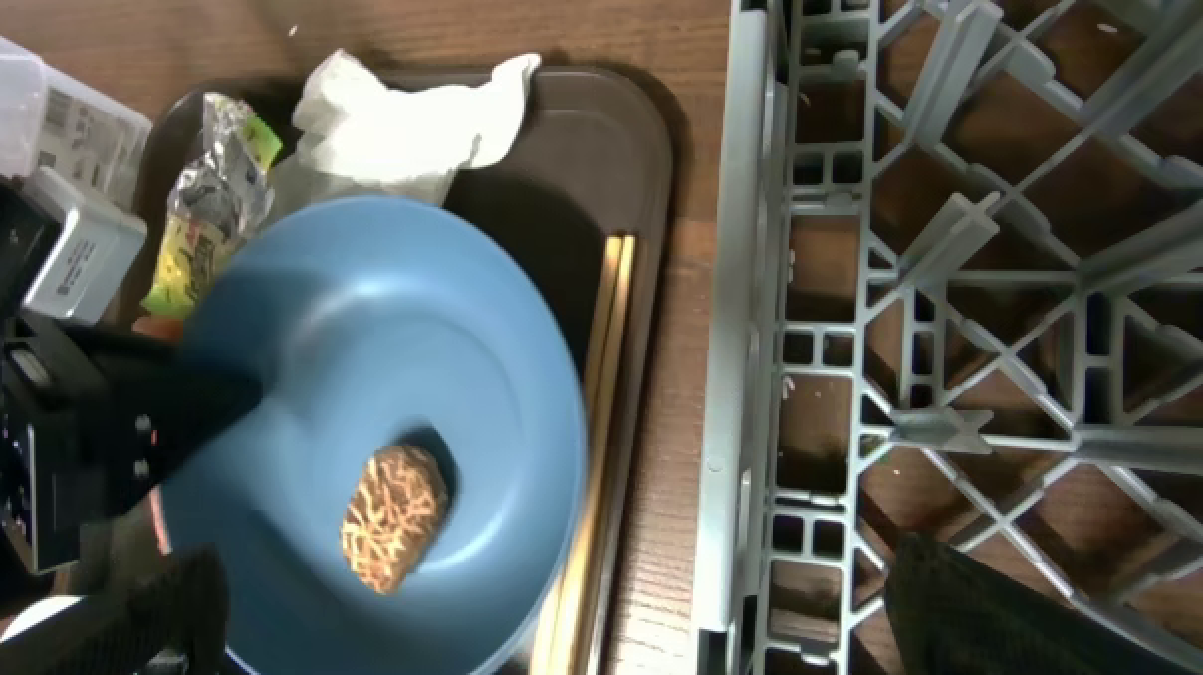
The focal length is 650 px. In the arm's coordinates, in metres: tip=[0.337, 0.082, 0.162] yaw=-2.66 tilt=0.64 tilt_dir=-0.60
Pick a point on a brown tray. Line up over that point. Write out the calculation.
Brown tray: at (576, 190)
Where the gripper would land: (706, 497)
Offset right in the image ~ -0.052 m
Offset up in the image ~ 0.131 m
Image right, in the arm's axes = (cos(yaw), sin(yaw)) = (cos(-2.66), sin(-2.66)) = (-0.886, -0.463)
Image up, in the arm's axes = (-sin(yaw), cos(yaw)) = (0.463, -0.886)
Move = offset right * image right + offset up * image up = -0.052 * (-0.886, -0.463) + 0.131 * (0.463, -0.886) = (0.107, -0.092) m
Target = tip + move = (0.337, 0.082) + (0.107, -0.092) = (0.444, -0.010) m
Length of the move = sqrt(0.107**2 + (-0.092)**2) = 0.141 m
Lined up before moving (within 0.02 m)? 0.141 >= 0.02, so no
